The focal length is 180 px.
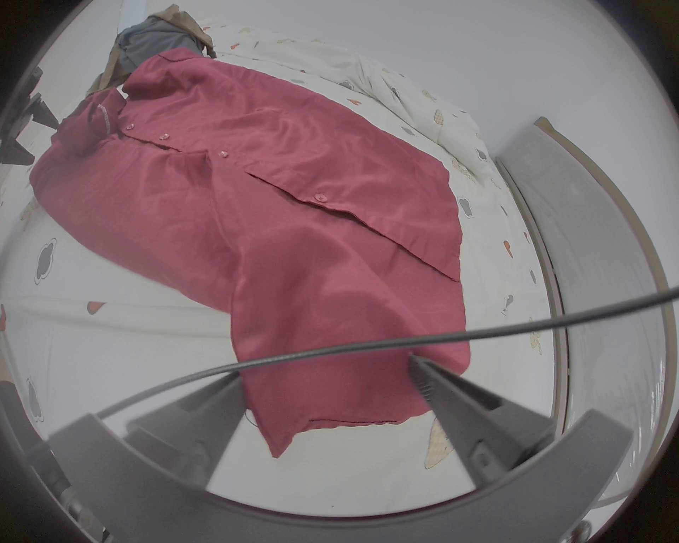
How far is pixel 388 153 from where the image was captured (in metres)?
0.23

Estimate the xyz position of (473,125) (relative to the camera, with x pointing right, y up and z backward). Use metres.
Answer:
(0.468, 0.509, -0.436)

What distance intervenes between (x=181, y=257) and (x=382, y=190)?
7.59 inches

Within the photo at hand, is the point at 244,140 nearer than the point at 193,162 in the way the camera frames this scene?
No

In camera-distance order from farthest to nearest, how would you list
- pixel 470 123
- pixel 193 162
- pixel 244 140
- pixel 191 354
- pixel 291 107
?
pixel 470 123 → pixel 291 107 → pixel 244 140 → pixel 193 162 → pixel 191 354

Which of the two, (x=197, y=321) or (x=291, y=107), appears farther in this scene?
(x=291, y=107)

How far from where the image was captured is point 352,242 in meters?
0.14

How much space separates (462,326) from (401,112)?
49.6 cm

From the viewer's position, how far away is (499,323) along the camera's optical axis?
183mm

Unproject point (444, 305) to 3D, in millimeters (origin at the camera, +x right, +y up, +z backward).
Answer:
(92, -29, -147)

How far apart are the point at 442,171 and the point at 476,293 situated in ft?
0.68

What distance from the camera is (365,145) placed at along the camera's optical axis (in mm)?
222

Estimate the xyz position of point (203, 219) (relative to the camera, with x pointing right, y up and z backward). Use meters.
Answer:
(-0.096, 0.037, -0.108)

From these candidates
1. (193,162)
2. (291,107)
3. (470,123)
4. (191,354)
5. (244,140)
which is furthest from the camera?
(470,123)

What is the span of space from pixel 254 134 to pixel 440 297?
257mm

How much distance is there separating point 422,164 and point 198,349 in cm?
34.9

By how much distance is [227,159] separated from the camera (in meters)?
0.14

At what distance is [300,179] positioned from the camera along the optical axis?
15.5cm

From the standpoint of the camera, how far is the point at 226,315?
9.8cm

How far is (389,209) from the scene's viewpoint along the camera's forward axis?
17.8 centimetres

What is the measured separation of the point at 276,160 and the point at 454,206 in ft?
0.78

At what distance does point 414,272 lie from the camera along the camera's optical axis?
15.1cm
